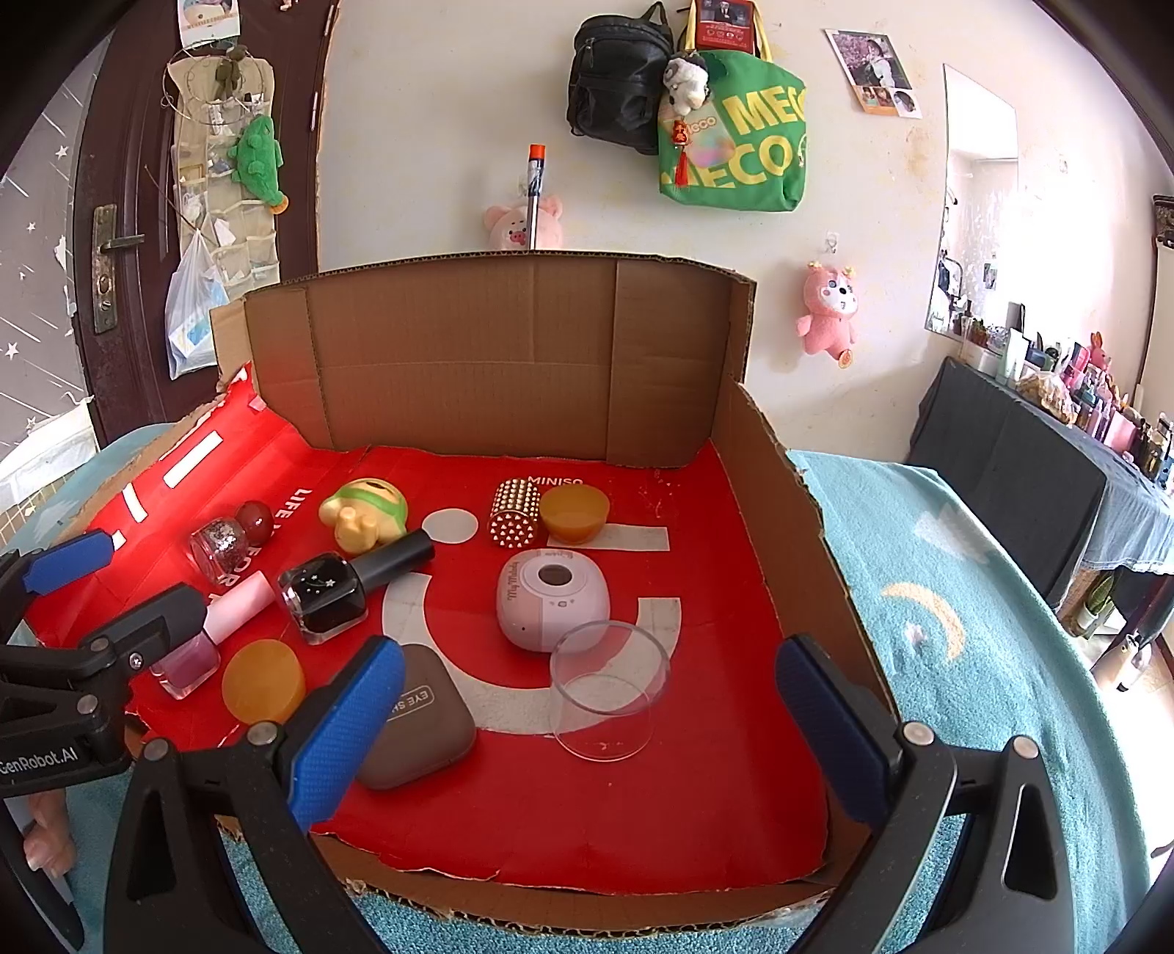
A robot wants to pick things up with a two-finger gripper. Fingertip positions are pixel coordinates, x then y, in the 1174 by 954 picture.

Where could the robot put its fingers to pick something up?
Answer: [[521, 687], [687, 714]]

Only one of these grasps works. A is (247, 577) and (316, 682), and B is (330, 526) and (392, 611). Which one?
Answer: B

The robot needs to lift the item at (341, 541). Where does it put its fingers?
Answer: [[316, 534], [398, 598]]

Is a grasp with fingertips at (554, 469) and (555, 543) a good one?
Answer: No

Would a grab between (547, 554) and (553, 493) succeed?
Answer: Yes

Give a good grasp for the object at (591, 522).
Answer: [[477, 525], [619, 518]]

